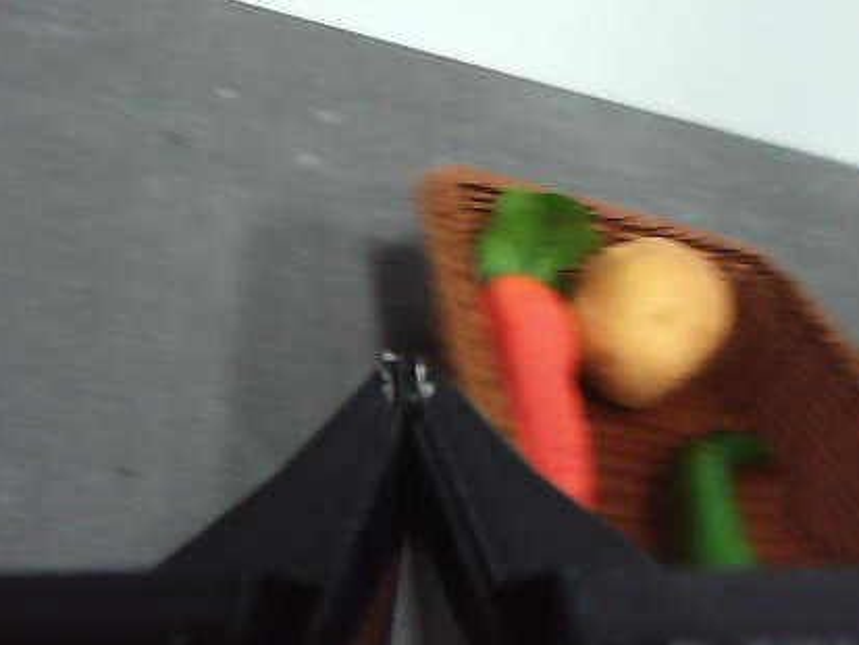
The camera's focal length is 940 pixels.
Q1. From the tips of the fingers, how far is it to the red carrot-like vegetable at column 541, row 234 in cm?
A1. 26.9 cm

Q2. From the tips of the fingers, how far is it to the pepper at column 712, row 531 in cm?
A2. 20.7 cm

Q3. From the tips of the fingers, how far is it to the tan potato at column 652, row 300 in cm?
A3. 25.5 cm

